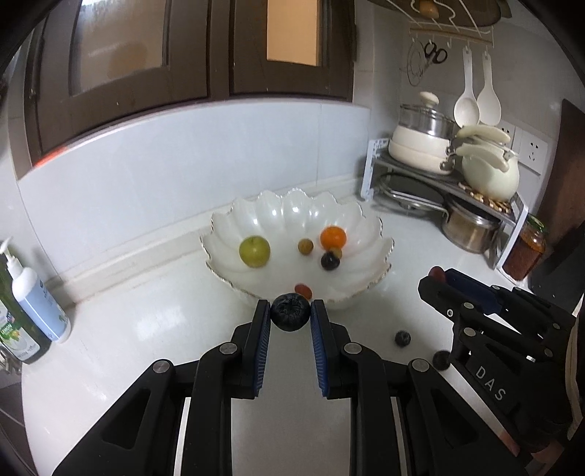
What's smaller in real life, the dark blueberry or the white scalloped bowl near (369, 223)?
the dark blueberry
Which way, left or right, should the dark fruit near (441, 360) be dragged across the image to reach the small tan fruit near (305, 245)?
left
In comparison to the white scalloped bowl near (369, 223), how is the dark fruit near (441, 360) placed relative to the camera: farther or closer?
closer
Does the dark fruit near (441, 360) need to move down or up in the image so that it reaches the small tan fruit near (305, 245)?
up
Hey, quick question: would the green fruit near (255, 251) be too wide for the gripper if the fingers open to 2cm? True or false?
true
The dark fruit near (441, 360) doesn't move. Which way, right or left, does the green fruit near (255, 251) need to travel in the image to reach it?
right
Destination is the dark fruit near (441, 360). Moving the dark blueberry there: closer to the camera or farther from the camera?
farther
